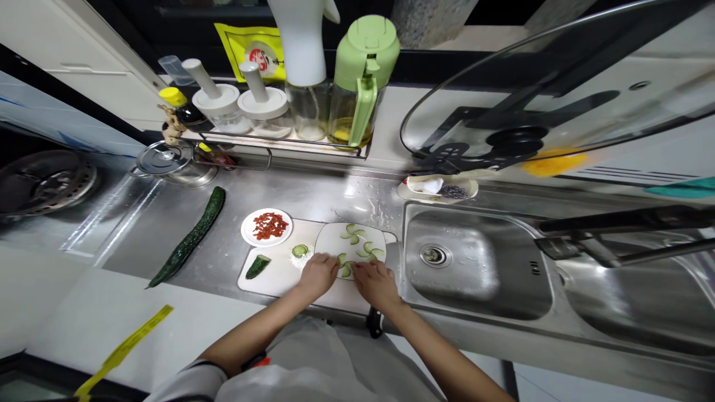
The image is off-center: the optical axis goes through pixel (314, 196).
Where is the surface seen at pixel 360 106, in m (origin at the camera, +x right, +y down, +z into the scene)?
(0.051, -0.132, 0.195)

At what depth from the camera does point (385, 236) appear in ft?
1.612

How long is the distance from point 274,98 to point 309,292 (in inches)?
18.40

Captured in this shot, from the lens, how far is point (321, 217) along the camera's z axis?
54.0 centimetres

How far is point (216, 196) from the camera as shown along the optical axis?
565 mm

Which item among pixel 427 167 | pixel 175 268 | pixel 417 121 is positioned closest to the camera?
pixel 417 121

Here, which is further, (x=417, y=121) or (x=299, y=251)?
(x=299, y=251)

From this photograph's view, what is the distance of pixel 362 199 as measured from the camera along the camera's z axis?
0.563 m

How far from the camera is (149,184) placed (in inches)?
25.85

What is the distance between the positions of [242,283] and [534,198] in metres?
0.915

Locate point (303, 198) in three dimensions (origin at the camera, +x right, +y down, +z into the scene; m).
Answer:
(-0.037, 0.005, 0.578)

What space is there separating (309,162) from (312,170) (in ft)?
0.139

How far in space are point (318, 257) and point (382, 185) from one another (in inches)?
14.02

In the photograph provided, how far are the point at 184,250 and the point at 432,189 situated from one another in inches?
28.32

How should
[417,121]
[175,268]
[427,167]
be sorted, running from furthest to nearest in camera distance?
[175,268] > [427,167] > [417,121]

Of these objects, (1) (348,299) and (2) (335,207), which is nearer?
(1) (348,299)

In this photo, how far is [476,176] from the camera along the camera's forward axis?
40.9 cm

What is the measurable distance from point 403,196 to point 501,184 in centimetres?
26.4

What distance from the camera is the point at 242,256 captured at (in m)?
0.507

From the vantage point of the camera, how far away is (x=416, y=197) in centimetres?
52.6

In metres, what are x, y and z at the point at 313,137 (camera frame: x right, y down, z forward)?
(-0.002, -0.155, 0.347)

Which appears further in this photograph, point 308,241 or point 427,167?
point 308,241

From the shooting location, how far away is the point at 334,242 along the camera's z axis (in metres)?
0.495
